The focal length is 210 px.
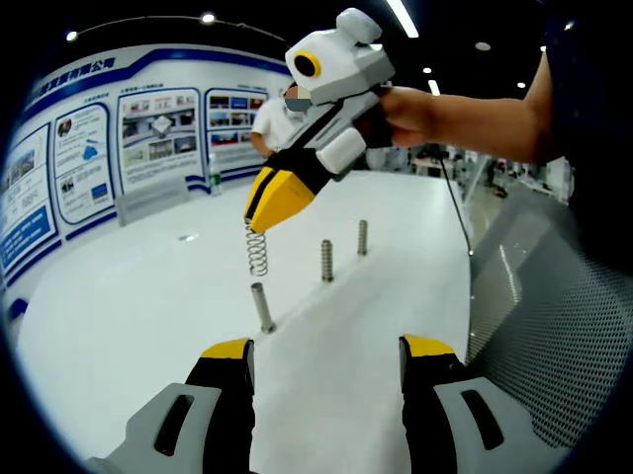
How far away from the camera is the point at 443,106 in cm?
14.9

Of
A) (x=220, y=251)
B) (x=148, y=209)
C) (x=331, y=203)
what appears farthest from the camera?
(x=148, y=209)

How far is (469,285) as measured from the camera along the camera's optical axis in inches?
9.78

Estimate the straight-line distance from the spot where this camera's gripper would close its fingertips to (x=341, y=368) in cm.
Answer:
7.2

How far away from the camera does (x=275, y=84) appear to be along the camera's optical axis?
233.9cm

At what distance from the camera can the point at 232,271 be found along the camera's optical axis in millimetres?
317

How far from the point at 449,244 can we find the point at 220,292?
42.5cm

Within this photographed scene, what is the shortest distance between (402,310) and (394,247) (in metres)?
0.17

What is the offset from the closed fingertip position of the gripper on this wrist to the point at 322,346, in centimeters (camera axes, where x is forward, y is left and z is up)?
(7.1, 0.2, -4.2)

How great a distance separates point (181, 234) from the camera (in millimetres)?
488

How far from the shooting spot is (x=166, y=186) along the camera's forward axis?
838mm

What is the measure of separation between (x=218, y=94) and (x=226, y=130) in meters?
0.50

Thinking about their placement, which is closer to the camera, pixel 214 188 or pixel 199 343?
pixel 199 343

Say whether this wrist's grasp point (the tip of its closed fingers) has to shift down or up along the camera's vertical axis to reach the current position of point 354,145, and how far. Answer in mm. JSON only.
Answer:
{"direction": "up", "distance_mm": 121}

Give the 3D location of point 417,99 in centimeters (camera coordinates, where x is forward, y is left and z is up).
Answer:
(14.0, -8.5, 12.7)

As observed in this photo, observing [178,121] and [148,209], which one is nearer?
[148,209]

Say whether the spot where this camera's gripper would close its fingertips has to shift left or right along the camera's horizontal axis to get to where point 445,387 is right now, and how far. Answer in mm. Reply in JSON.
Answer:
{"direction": "right", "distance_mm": 40}

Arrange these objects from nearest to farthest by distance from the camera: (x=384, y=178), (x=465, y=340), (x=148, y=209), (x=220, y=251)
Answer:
1. (x=465, y=340)
2. (x=220, y=251)
3. (x=148, y=209)
4. (x=384, y=178)

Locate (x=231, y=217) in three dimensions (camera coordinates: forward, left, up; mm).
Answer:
(591, 272, 74)

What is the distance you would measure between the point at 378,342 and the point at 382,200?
59.2 cm

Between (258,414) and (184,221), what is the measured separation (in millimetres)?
671

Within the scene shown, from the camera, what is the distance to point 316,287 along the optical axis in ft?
0.90

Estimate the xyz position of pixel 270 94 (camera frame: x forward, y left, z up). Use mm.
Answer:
(2345, 719, 2080)

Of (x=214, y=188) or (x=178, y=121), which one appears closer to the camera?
(x=214, y=188)

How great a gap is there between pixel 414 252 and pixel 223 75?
2.75 m

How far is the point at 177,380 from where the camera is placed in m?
0.13

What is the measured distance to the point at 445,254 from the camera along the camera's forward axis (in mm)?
337
